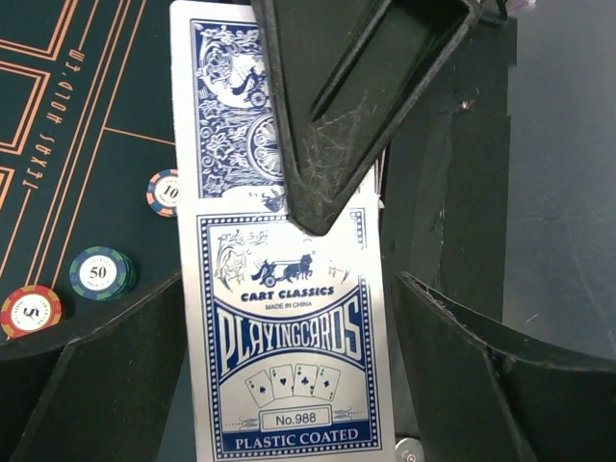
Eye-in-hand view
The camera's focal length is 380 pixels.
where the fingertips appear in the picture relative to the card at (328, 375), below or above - above
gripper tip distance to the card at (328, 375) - 4.2 cm
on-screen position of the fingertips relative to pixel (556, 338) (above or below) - above
